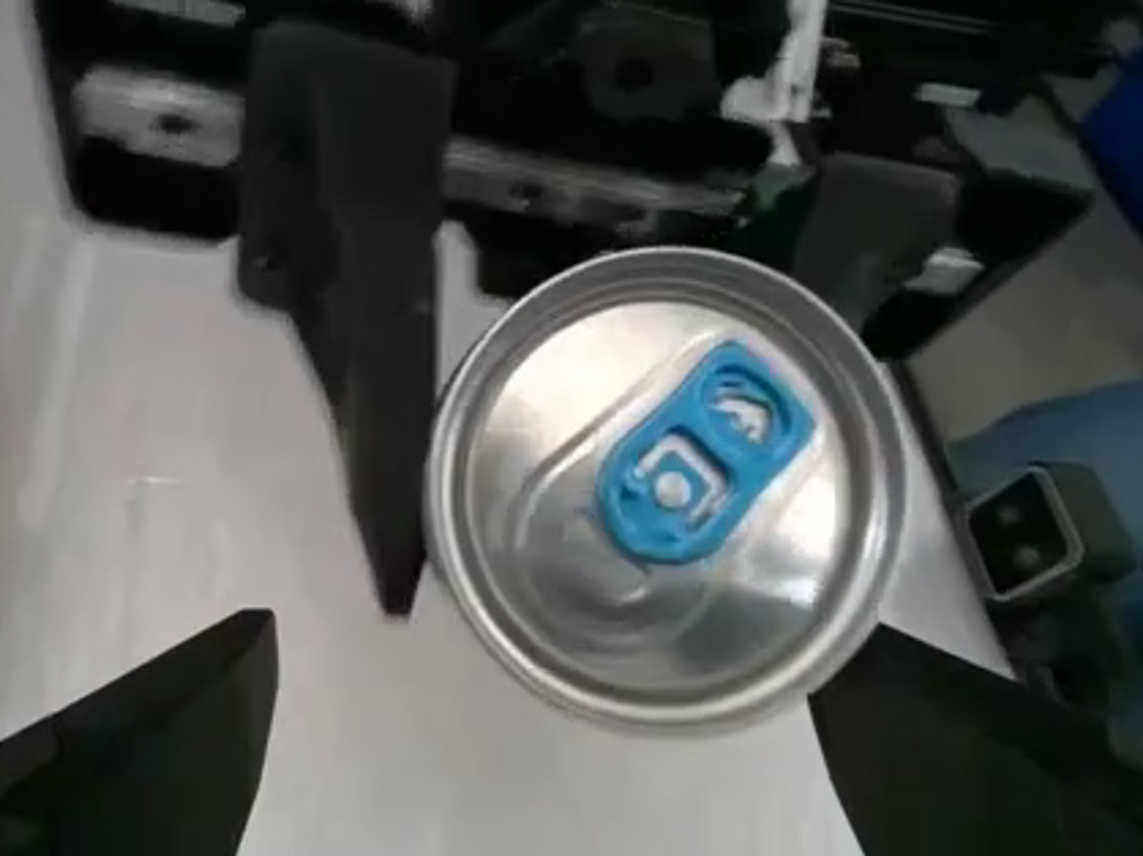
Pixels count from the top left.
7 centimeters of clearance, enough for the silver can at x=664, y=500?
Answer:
yes
